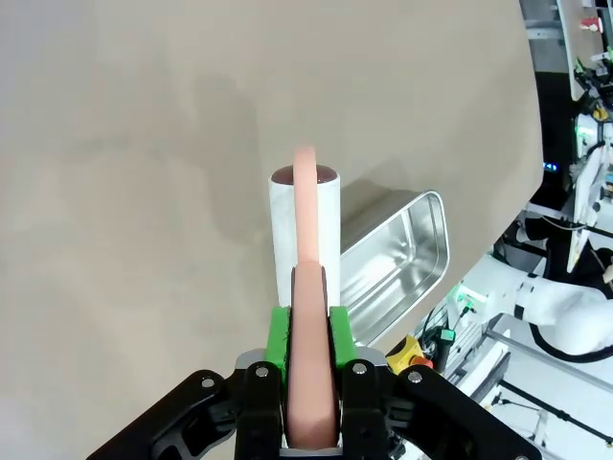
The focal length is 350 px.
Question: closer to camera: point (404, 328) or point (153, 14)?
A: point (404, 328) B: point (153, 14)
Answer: B

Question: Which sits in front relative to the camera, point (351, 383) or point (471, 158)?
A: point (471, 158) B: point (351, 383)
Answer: B

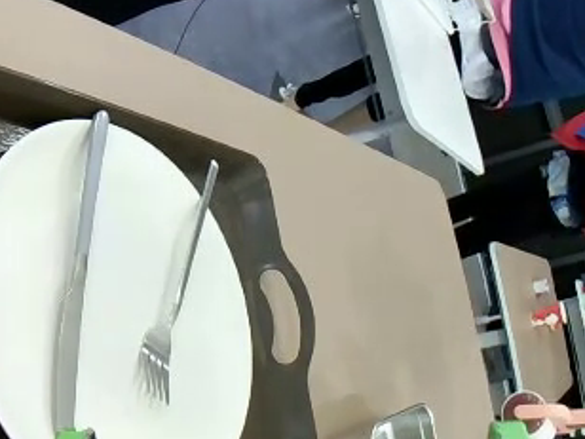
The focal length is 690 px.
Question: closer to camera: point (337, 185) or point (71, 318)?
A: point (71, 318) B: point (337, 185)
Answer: A

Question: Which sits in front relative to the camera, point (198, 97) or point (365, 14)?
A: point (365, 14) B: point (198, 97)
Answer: B

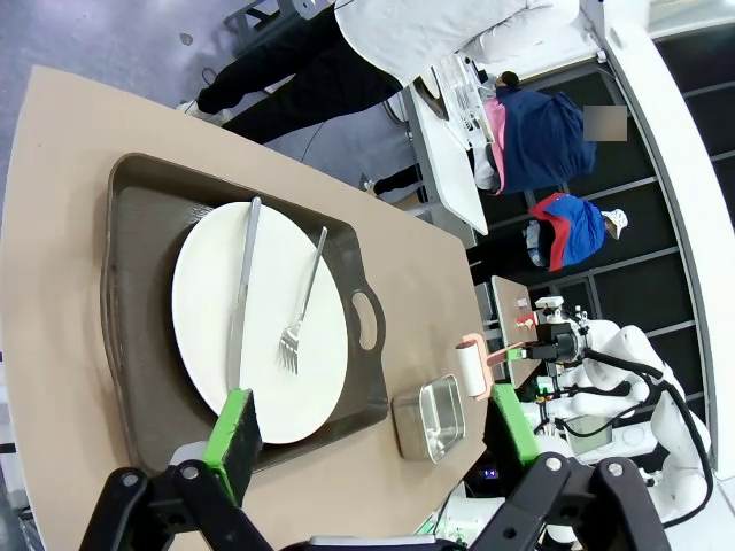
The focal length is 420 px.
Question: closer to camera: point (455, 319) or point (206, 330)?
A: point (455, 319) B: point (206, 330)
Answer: B

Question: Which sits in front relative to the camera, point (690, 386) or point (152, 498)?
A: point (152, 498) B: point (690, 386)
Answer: A

